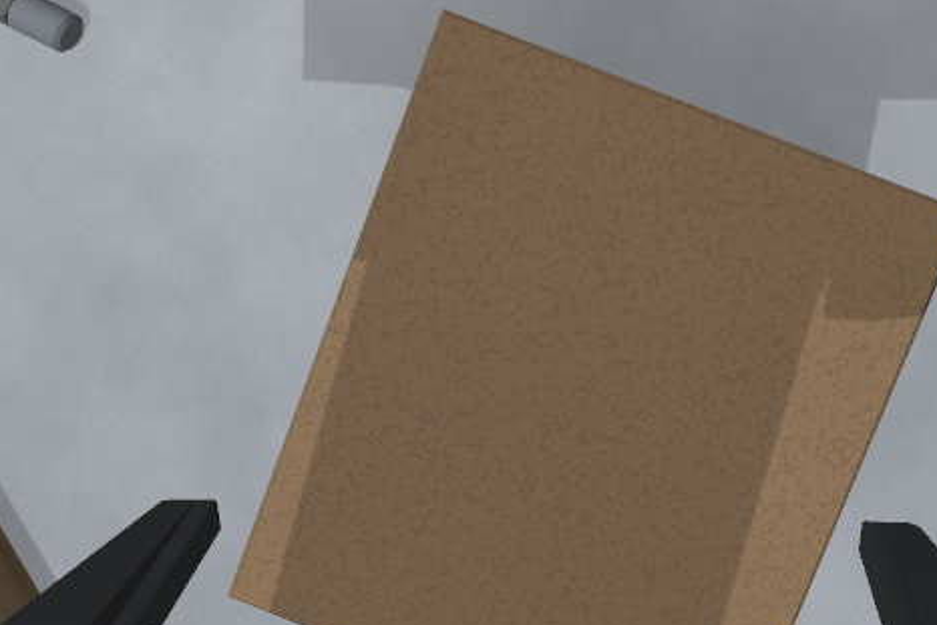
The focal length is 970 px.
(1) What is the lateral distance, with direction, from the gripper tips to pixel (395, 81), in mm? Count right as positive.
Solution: -44
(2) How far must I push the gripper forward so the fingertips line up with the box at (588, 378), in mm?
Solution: 40
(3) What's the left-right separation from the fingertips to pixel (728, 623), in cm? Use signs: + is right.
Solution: +2.6
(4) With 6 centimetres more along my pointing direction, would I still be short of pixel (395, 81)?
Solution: Yes.
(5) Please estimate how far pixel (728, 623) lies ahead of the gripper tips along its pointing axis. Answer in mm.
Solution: 29
